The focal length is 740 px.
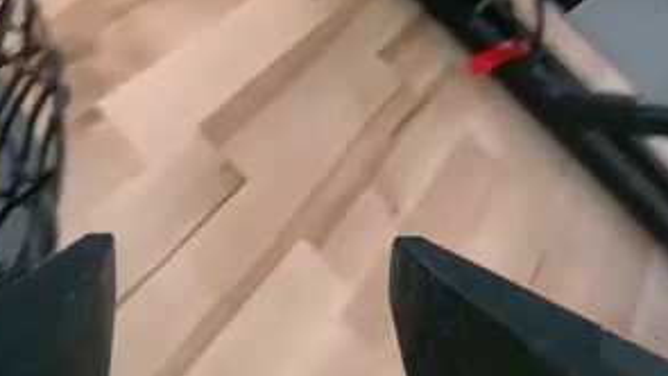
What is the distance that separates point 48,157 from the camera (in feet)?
0.769

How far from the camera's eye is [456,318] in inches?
3.54

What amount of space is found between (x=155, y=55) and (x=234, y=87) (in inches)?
2.14

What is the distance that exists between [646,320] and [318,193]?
28.5 centimetres

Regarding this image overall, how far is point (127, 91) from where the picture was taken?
1.311ft

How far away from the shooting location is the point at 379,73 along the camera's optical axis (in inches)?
21.57

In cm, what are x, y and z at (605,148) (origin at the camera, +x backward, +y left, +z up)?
(-64.5, -21.4, 3.4)

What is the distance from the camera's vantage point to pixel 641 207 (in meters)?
0.648

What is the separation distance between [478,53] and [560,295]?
20.8 cm

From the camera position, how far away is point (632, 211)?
0.652 metres

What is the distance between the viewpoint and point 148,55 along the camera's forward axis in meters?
0.422

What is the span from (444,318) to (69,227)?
28.5cm

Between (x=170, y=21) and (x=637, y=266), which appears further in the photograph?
(x=637, y=266)

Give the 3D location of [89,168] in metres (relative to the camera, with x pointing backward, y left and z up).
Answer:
(-0.362, 0.126, 0.009)

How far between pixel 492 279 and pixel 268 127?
366mm

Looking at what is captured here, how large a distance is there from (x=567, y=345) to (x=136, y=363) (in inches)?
11.17

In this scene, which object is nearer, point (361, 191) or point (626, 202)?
point (361, 191)

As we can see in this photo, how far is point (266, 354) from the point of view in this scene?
0.377 meters

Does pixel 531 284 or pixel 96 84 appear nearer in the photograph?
pixel 96 84

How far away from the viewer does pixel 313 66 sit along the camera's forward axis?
0.508 m

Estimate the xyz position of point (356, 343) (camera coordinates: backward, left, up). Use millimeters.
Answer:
(-415, -10, -84)
